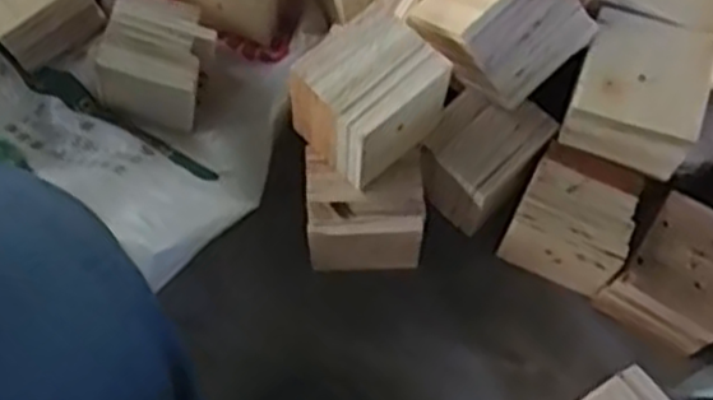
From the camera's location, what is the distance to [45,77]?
98.8cm

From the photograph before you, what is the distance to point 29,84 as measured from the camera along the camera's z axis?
99.4 centimetres

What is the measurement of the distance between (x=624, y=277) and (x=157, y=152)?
416 millimetres

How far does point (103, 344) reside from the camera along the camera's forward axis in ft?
1.054

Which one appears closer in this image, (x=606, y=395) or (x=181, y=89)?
(x=606, y=395)

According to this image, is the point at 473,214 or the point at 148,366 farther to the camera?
the point at 473,214

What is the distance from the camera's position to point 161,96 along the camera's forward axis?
2.808 ft

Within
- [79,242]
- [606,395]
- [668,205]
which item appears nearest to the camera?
[79,242]

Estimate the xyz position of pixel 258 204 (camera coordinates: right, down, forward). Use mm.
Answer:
(-88, 4, 832)

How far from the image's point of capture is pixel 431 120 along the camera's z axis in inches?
31.28

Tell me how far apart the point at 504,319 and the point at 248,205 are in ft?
0.823

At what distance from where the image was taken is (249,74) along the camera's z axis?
0.935m

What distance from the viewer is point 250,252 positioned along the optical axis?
814 mm

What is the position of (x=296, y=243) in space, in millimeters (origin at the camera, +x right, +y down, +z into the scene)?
(-54, 40, 840)

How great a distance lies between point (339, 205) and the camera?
77.4 cm

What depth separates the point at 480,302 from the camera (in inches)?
33.79

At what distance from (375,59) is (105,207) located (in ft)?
0.863

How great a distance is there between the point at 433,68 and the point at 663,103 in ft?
0.591

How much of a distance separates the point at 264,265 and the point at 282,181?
7.9cm

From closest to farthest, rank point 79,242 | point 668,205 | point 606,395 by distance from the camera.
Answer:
point 79,242 → point 606,395 → point 668,205

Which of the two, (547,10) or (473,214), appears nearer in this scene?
(547,10)

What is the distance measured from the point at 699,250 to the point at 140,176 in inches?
18.59

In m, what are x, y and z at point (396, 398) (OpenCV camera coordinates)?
(0.034, 0.170, 0.808)
